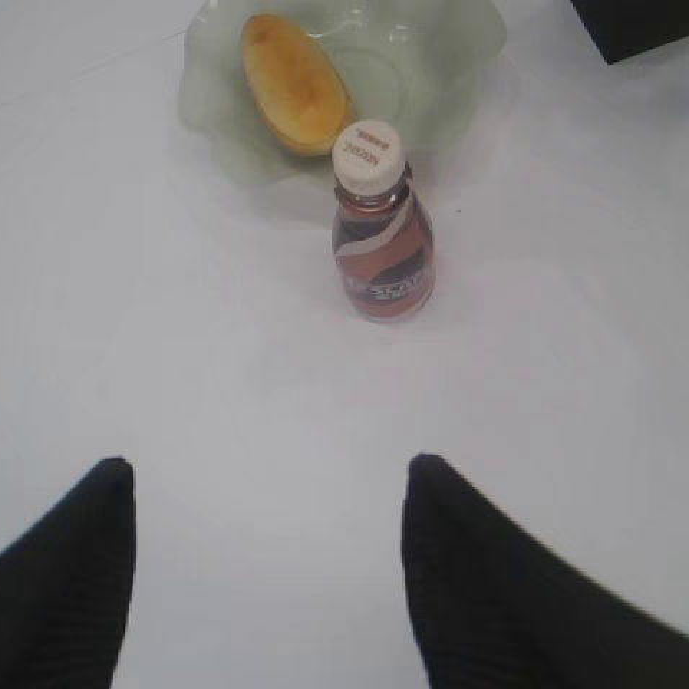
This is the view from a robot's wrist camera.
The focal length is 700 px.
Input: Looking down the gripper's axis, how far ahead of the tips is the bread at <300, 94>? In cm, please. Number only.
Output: 38.4
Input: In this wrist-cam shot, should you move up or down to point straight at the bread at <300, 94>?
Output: up
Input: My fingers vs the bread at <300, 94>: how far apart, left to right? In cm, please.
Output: right: 2.5
